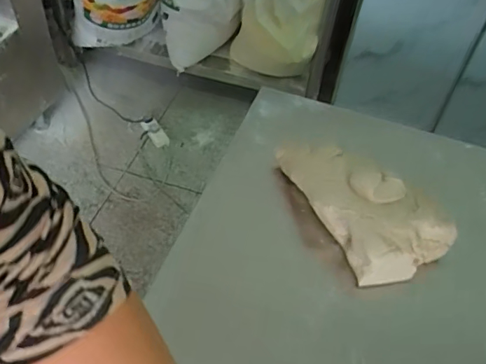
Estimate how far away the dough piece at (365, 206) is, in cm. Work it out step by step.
Edge pixels: (290, 143), (386, 284)
Actual size ~ 22.8 cm
Apparent size = sqrt((386 - 290)**2 + (284 - 143)**2) = 171 px
Focal length ~ 490 px
Depth = focal length * actual size / apparent size = 490 * 22.8 / 171 = 65.3 cm
